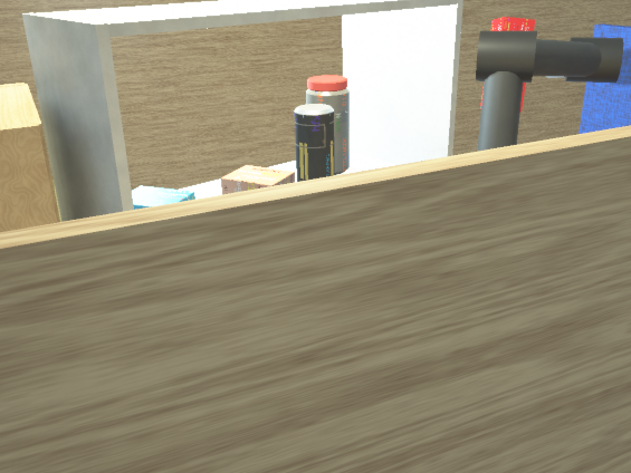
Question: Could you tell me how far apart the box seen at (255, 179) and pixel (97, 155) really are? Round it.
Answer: They're about 28cm apart.

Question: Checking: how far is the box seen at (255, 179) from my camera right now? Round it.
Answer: The camera is 91cm from the box seen at (255, 179).

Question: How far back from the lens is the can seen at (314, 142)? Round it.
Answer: Depth: 83cm.

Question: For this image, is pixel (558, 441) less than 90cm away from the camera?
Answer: Yes

